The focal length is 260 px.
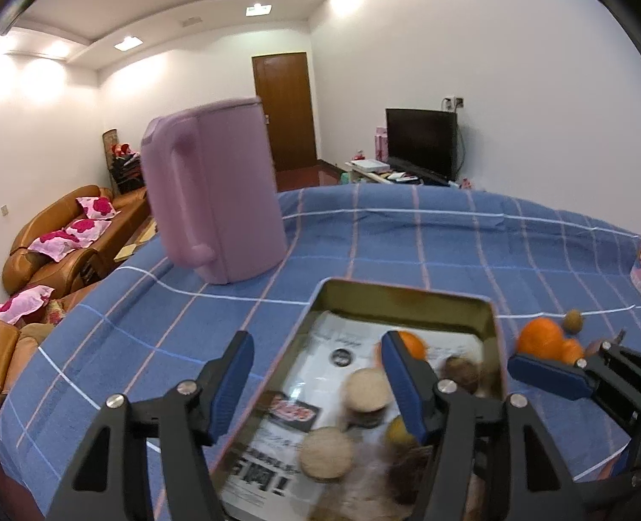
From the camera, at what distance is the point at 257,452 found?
0.131 m

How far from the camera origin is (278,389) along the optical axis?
6.45 inches

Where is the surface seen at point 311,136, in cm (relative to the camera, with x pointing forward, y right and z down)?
(402.9, -14.0, -208.4)

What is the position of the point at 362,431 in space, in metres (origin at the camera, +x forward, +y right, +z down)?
(0.145, 0.029, 0.113)

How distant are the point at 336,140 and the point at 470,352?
375.0cm

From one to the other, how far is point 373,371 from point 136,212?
2.911 meters

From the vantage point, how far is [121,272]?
0.293 m

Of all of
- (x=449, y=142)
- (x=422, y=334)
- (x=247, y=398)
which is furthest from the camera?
(x=449, y=142)

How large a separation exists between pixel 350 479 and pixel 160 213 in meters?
0.258

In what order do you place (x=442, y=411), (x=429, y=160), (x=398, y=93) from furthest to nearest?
(x=398, y=93)
(x=429, y=160)
(x=442, y=411)

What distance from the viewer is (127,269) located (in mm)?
299

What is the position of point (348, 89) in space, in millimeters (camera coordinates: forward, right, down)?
(2632, 341, -2054)

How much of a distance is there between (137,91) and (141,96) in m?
0.139

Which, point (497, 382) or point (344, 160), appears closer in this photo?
point (497, 382)

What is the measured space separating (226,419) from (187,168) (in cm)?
24.2

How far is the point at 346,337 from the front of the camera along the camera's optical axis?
220mm

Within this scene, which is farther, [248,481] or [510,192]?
[510,192]

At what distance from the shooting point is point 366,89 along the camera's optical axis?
2.278 meters

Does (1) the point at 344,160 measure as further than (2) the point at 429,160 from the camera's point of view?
Yes

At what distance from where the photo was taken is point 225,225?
0.277 meters

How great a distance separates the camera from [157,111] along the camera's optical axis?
2.941 m

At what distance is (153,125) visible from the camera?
0.172 m

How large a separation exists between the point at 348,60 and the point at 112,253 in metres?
3.133
